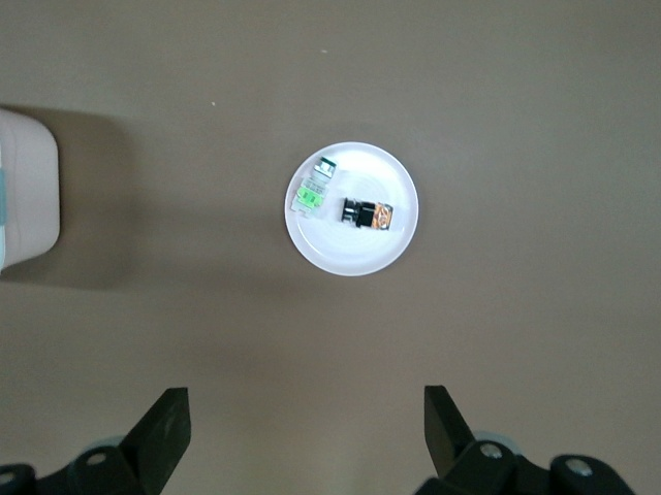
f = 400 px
Lateral shift needed to align the end effector with the plate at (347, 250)?
Options: 3.5 centimetres right | 3.5 centimetres left
Answer: 3.5 centimetres right
I'd like to know the vertical offset, gripper frame, from my fingers' line to the plate.
Answer: 1.1 centimetres up
Robot self-check: advance 84 centimetres in gripper direction; still short of the plate?
Options: No | Yes
Answer: No
